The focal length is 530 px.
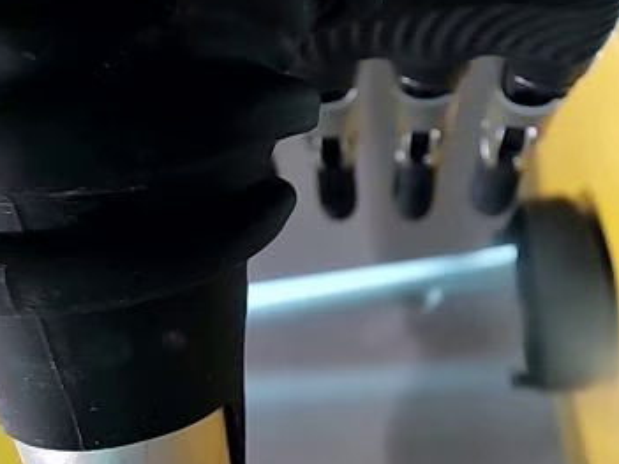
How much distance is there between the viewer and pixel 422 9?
8.9 centimetres

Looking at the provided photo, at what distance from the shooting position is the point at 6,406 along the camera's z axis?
0.067 metres

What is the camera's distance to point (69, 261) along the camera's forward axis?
0.056m

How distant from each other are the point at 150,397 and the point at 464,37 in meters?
0.077

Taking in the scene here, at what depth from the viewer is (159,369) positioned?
6.6 cm

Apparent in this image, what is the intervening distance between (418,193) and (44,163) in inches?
5.53

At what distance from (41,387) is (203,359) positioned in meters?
0.019

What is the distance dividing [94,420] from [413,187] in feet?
0.435

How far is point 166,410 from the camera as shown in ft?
0.223

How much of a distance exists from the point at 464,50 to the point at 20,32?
74 mm

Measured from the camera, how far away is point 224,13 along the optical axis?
57 mm

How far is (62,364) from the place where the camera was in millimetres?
63

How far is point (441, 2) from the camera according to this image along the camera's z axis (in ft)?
0.289

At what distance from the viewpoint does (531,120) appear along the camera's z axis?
0.137 meters

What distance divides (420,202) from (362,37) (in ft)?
0.304

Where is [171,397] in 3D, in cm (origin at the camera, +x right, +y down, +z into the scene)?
(-1.8, 2.1, 6.8)

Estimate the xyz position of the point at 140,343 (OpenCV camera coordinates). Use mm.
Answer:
(-20, 13, 64)

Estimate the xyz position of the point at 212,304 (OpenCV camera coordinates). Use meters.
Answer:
(-0.012, 0.009, 0.068)
